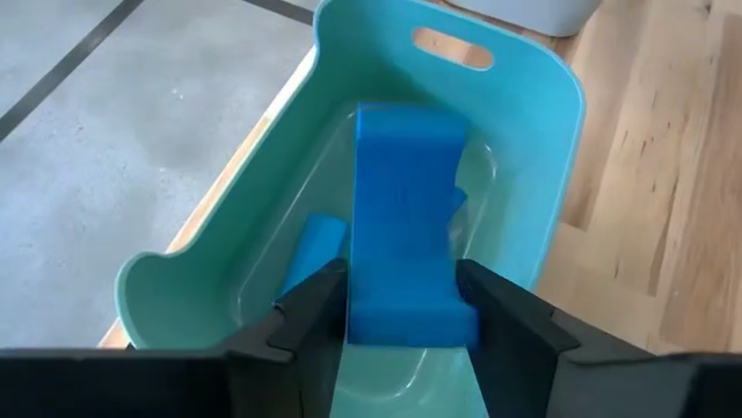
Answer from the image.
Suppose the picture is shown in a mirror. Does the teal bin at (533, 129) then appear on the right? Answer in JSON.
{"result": "no"}
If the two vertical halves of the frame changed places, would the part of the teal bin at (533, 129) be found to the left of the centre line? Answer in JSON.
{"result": "yes"}
